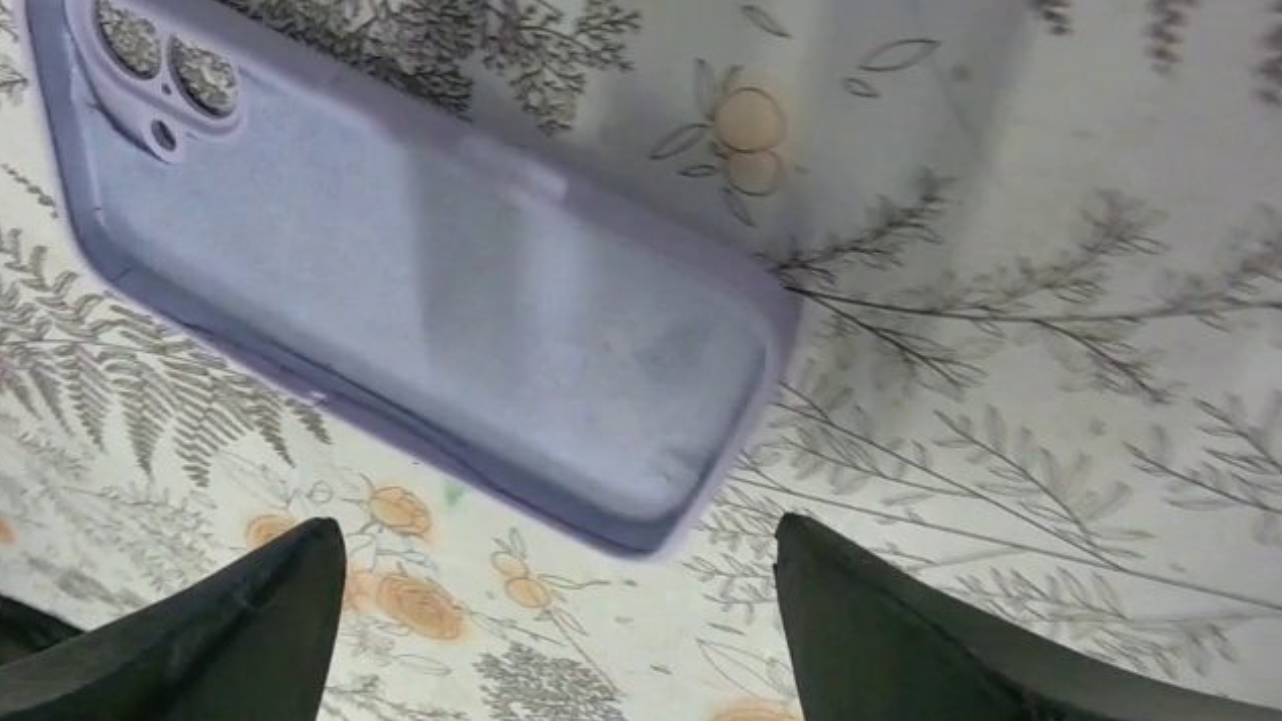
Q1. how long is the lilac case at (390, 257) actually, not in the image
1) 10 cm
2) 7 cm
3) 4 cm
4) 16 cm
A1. 4) 16 cm

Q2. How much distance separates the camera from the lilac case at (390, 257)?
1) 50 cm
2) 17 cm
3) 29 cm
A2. 2) 17 cm

